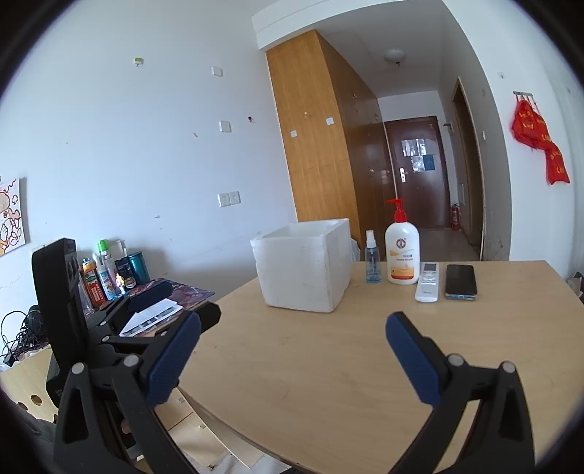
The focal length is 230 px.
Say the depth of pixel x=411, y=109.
302.5 cm
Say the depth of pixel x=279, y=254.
44.6 cm
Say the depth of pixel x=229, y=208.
143.1 cm
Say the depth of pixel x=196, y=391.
26.6 cm
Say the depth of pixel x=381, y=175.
275.5 cm
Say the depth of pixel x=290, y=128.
181.6 cm
